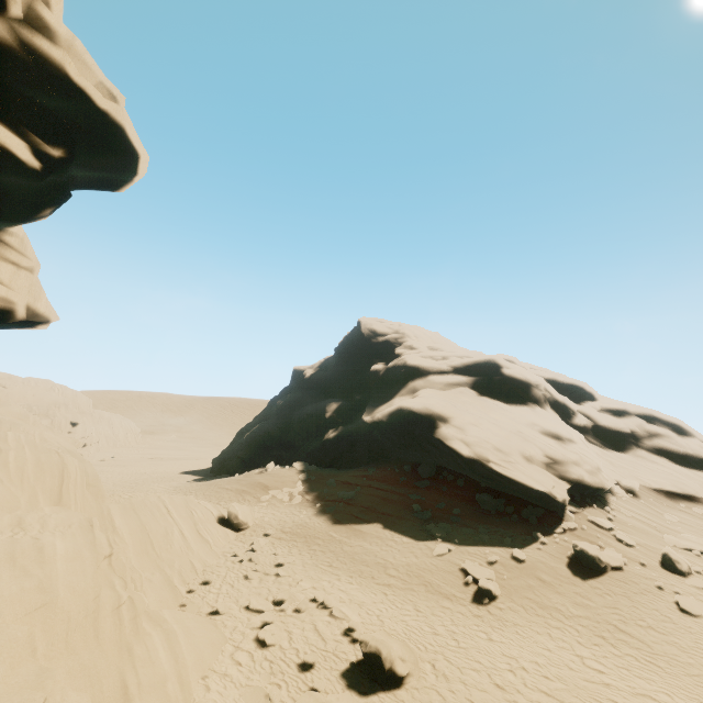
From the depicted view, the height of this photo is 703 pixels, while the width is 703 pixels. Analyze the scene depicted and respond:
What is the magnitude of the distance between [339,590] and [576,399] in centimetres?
3054

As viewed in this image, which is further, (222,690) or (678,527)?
(678,527)

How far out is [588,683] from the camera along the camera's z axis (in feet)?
32.5

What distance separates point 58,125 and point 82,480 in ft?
48.3

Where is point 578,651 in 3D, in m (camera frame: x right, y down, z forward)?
(7.28, 9.65, 11.29)

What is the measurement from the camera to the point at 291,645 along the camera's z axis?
1083 centimetres

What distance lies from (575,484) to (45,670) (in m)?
24.3

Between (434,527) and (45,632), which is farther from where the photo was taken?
(434,527)

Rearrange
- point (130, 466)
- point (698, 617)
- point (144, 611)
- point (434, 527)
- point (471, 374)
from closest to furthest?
point (144, 611) < point (698, 617) < point (434, 527) < point (471, 374) < point (130, 466)

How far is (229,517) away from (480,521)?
14570 mm

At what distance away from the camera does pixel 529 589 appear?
14.4 m

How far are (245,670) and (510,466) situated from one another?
53.8 feet

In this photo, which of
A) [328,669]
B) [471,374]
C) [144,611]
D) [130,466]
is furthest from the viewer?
[130,466]

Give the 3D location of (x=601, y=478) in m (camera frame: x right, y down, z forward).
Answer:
(15.52, 7.88, 21.83)

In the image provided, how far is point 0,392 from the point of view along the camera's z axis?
25344mm

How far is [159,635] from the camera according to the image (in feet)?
31.7

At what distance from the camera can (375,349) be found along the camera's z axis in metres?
44.1

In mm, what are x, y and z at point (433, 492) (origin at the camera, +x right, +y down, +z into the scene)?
(5315, 9167, 22828)

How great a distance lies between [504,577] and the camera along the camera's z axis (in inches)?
591

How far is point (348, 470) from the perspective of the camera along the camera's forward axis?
29.4 meters

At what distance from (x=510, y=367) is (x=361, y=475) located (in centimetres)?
1665

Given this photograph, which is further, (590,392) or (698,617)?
(590,392)

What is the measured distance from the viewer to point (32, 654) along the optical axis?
22.9 ft
